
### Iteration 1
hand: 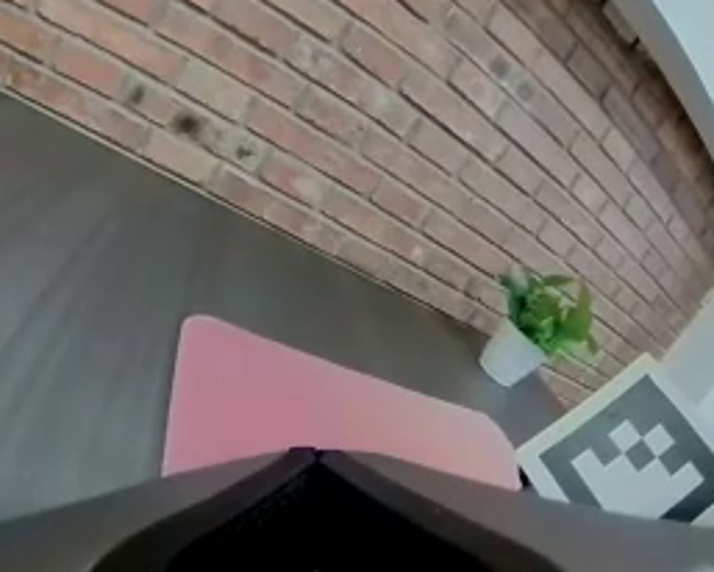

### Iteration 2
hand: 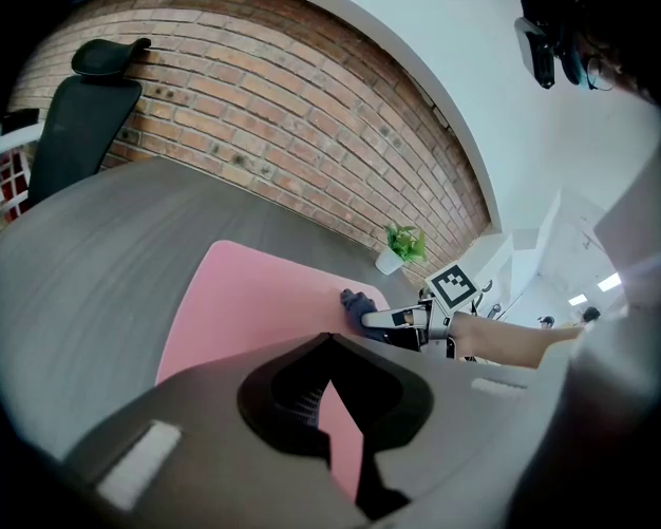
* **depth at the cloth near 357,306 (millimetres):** 286
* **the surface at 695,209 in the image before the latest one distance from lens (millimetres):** 961
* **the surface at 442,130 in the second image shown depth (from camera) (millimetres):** 472
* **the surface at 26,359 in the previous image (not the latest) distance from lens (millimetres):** 213
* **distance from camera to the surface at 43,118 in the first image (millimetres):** 479
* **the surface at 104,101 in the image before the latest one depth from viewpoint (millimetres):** 520
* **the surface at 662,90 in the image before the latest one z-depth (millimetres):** 758
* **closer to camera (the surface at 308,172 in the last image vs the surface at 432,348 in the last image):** surface at 432,348 in the last image
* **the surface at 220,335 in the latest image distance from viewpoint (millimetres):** 154
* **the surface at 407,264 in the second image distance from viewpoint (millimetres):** 946
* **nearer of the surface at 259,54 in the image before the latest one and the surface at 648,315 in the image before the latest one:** surface at 259,54 in the image before the latest one
